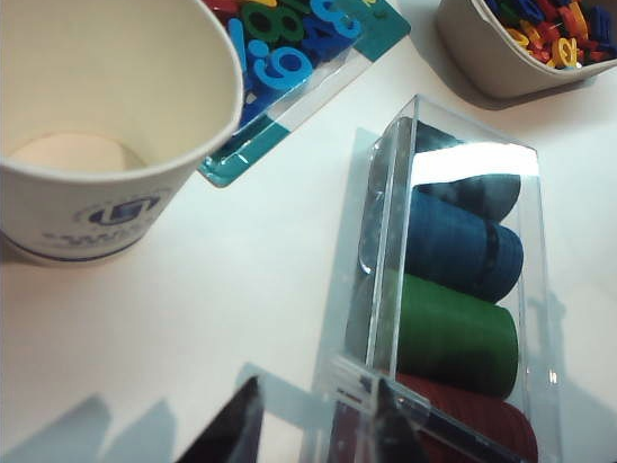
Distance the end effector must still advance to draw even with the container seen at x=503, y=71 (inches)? 9.4
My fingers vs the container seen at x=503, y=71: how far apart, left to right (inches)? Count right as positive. +3.5
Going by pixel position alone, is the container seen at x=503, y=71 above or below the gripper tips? above
